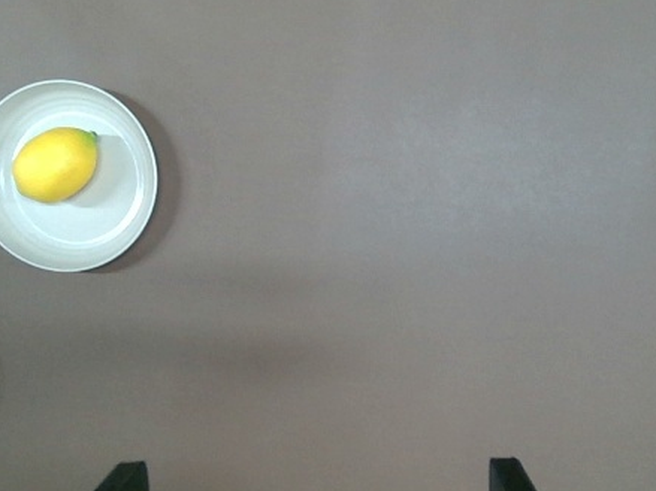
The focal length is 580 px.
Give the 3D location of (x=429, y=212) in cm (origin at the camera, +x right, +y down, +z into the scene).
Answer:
(10.7, -3.4, 60.6)

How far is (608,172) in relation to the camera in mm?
587

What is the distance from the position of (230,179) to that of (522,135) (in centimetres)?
30.9

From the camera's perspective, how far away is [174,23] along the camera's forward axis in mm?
612

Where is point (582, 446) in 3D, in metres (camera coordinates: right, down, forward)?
(0.277, 0.220, 0.608)

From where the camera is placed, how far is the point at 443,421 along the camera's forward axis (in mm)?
619

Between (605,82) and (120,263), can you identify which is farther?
(120,263)

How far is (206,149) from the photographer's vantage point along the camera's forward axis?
62.0 centimetres

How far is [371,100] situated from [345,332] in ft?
0.807

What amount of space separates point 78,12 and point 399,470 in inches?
23.53

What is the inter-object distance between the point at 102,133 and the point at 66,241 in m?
0.121

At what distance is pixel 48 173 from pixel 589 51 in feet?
1.838

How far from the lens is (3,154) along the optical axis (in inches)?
24.53

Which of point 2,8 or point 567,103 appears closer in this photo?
point 567,103

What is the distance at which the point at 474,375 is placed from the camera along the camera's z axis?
613 millimetres

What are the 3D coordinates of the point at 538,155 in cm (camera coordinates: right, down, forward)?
(22.0, -9.3, 59.2)

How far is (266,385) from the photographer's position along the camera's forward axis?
2.076 ft

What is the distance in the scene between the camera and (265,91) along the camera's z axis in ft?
2.002

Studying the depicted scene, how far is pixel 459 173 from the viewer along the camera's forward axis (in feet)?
1.969

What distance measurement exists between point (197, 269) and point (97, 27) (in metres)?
0.274
